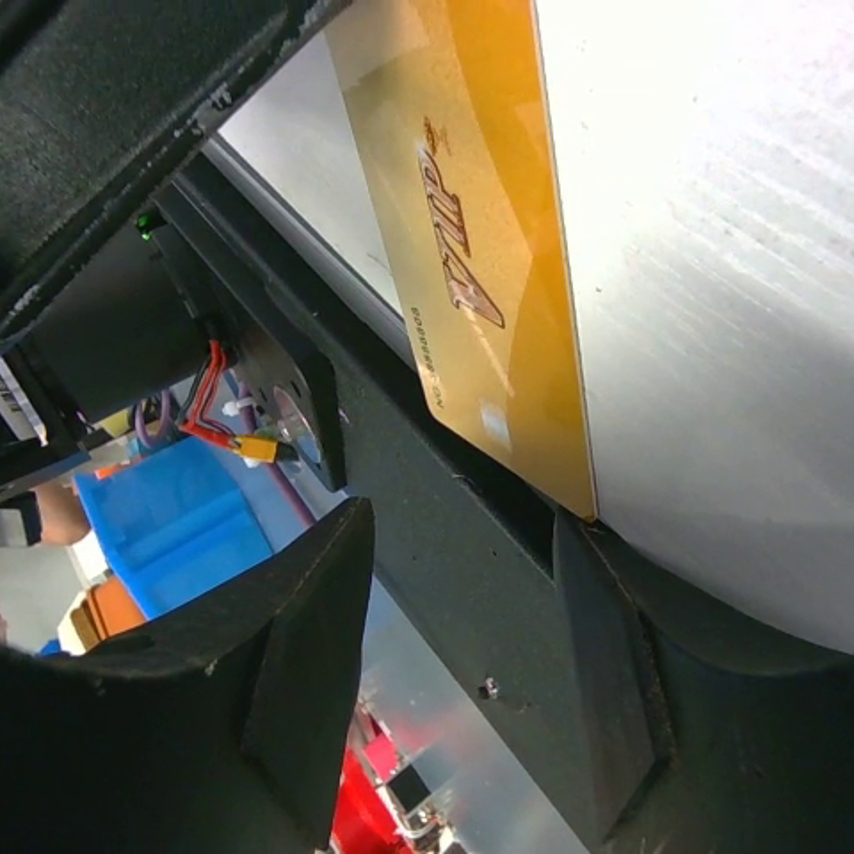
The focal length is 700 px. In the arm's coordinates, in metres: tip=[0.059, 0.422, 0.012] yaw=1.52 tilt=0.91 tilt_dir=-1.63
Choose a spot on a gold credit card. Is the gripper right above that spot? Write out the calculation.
Gold credit card: at (440, 75)
Where the gripper would land: (500, 489)
Error right in the picture: about -0.016 m
Error up in the picture: about 0.083 m
Picture right, in the arm's axes = (cos(yaw), sin(yaw)) = (cos(1.52), sin(1.52)) = (0.051, 0.999)
Picture up, in the arm's axes = (-sin(yaw), cos(yaw)) = (-0.999, 0.051)
Move = error right * picture right + error up * picture up = -0.016 * (0.051, 0.999) + 0.083 * (-0.999, 0.051) = (-0.084, -0.012) m
New position = tip + move = (0.059, 0.422) + (-0.084, -0.012) = (-0.025, 0.410) m
Length of the move = sqrt((-0.084)^2 + (-0.012)^2) = 0.085 m
Lined up (within 0.02 m)? 0.085 >= 0.02, so no
